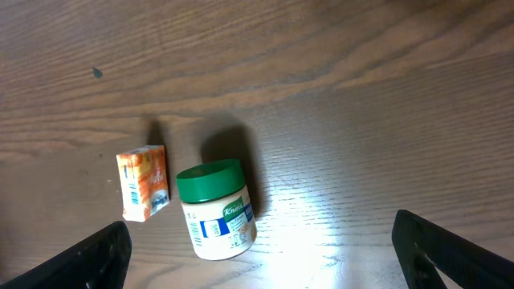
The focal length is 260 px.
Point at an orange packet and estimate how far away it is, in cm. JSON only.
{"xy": [141, 163], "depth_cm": 27.5}
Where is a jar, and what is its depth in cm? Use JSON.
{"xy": [213, 192], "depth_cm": 23.1}
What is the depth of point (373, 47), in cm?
22.8
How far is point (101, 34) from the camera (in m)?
0.302
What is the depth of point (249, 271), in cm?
31.0
